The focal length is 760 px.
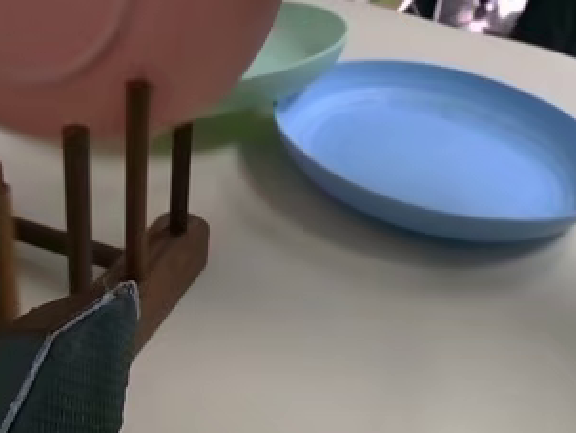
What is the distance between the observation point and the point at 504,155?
0.474 m

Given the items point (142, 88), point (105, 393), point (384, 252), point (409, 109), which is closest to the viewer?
point (105, 393)

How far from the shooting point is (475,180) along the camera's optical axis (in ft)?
1.444

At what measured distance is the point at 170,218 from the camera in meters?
0.329

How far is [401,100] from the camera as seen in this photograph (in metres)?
0.526

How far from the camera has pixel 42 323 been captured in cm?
8.1

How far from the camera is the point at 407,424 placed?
0.905ft

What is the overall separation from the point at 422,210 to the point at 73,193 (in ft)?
0.593

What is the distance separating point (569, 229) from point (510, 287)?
0.076 meters

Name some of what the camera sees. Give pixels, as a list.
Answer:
- green plate (294,48)

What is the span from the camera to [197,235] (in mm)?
332

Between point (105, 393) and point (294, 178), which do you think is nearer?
point (105, 393)

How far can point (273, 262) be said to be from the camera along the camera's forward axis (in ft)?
1.164

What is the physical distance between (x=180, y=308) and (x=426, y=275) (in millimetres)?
120

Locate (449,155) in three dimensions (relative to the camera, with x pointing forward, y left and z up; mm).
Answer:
(463, -99, 37)

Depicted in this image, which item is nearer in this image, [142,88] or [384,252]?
[142,88]

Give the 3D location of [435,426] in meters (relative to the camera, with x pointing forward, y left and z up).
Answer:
(0.276, -0.055, -0.078)

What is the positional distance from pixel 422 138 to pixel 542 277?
0.142 meters
